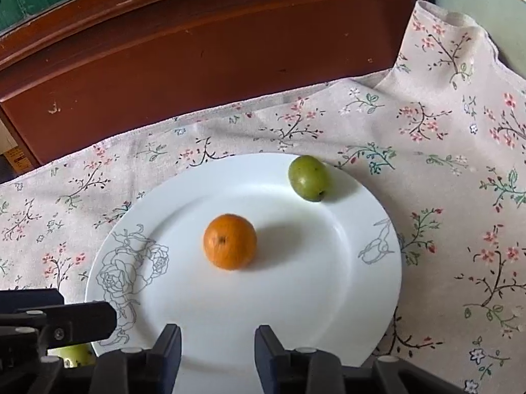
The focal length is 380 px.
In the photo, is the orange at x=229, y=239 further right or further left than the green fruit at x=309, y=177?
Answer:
Left
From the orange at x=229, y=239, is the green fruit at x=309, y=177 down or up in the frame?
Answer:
Up
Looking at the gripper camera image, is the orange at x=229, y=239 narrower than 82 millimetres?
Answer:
Yes
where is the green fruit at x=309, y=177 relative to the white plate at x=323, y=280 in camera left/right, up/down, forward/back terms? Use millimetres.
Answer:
Left 1 millimetre, up 67 millimetres, forward 27 millimetres
